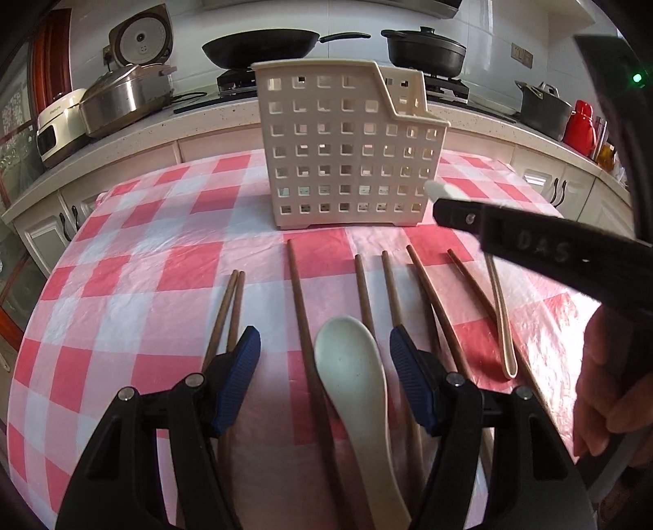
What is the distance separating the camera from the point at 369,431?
10.2 centimetres

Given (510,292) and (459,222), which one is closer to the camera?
(459,222)

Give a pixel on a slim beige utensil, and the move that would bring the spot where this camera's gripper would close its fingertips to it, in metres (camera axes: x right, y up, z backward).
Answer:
(503, 321), offset (0.121, -0.002, -0.007)

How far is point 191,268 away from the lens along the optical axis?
19.6 centimetres

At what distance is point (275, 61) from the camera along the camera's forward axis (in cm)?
12.2

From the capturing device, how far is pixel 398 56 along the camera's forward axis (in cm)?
48.5

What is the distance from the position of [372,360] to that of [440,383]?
51 millimetres

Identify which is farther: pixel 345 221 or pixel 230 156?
pixel 230 156

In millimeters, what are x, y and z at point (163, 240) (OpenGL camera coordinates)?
(-170, 29, -224)

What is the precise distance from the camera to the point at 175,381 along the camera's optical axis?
0.126 m

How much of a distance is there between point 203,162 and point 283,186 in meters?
0.276

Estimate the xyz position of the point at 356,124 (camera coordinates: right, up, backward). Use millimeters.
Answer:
(23, 104, -161)

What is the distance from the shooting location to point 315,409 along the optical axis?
0.395 feet

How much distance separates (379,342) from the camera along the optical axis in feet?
0.490

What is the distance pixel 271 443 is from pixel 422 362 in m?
0.088

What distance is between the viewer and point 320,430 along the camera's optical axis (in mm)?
112

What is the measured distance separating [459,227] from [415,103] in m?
0.159

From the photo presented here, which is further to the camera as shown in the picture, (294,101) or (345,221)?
(345,221)
